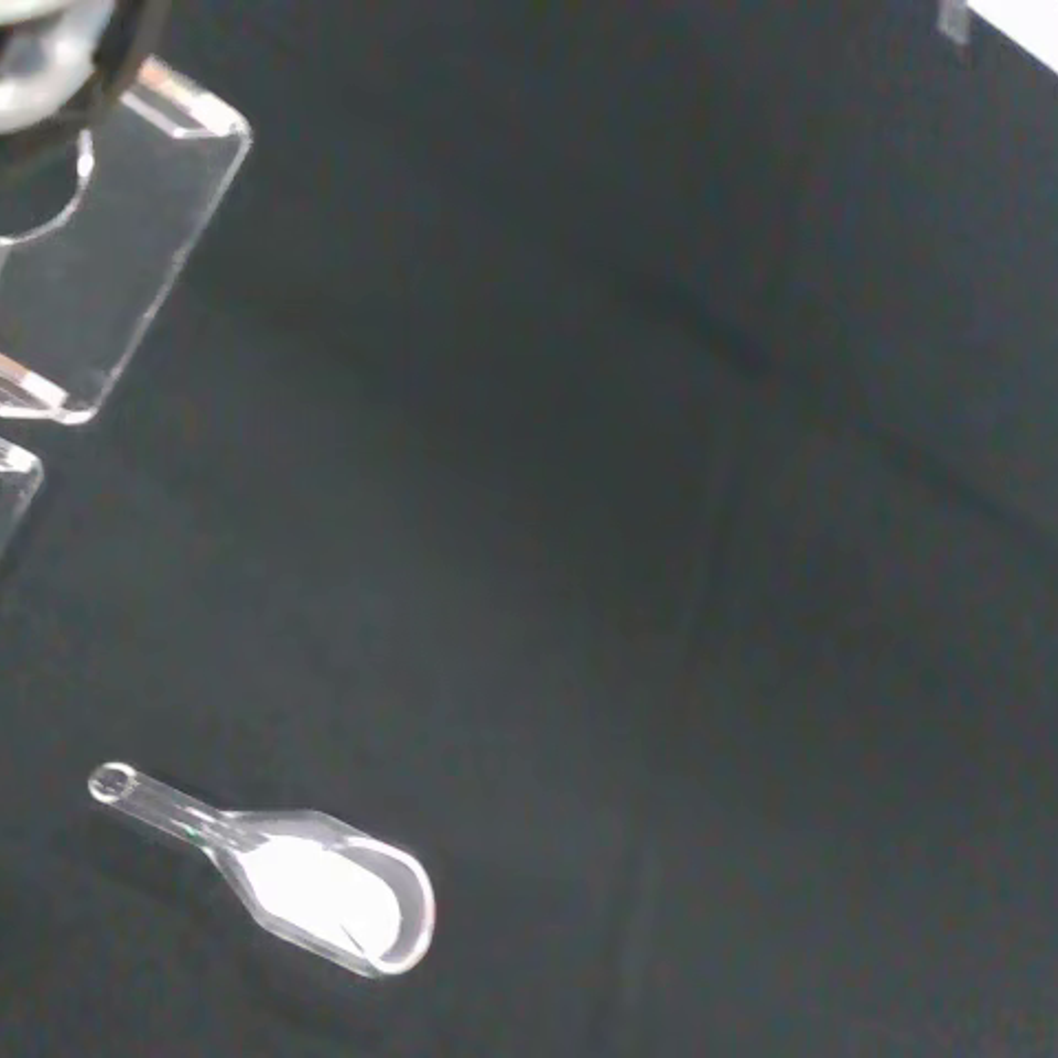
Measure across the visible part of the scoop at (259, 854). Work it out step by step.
Physical span ≈ 10.9 cm
Edges: (90, 773), (430, 937)
Apparent span = sqrt((430 - 90)^2 + (937 - 773)^2) = 377 px
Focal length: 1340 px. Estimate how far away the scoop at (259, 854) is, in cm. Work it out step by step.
Depth = focal length * physical span / apparent span = 1340 * 10.9 / 377 = 38.7 cm
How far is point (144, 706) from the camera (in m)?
0.389
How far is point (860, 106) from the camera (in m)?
0.673
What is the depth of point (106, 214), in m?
0.232
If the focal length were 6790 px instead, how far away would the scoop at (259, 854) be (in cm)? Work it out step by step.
Depth = focal length * physical span / apparent span = 6790 * 10.9 / 377 = 196.3 cm
